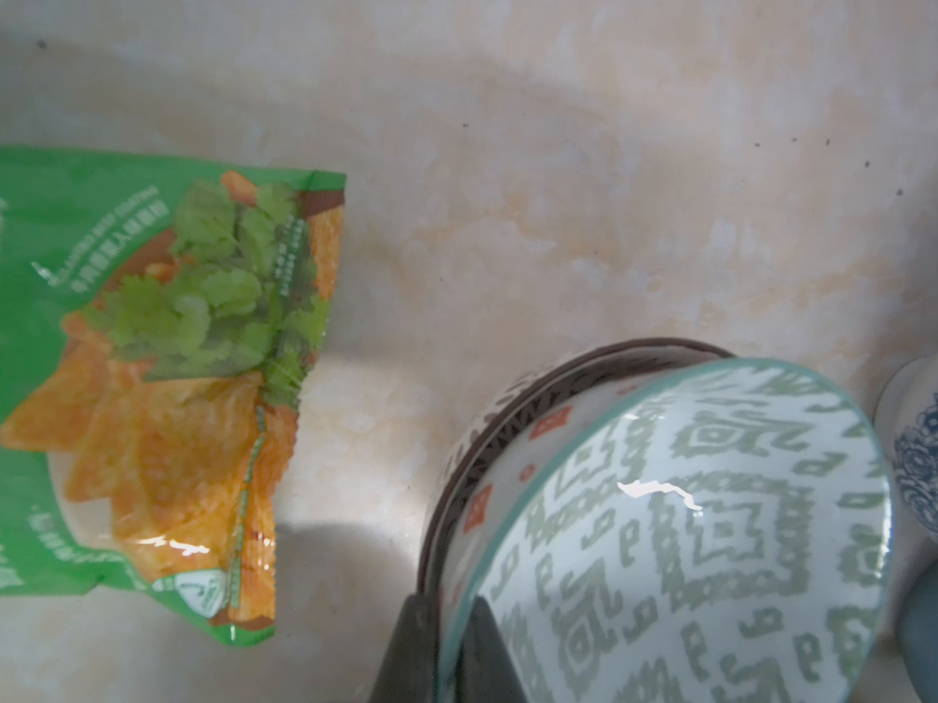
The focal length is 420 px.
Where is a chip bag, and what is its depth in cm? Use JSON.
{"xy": [78, 309], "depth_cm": 8.8}
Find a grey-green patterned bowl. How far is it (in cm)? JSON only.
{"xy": [680, 574], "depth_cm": 13.3}
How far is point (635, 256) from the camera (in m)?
0.154
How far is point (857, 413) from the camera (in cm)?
10.0
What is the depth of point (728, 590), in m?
0.129
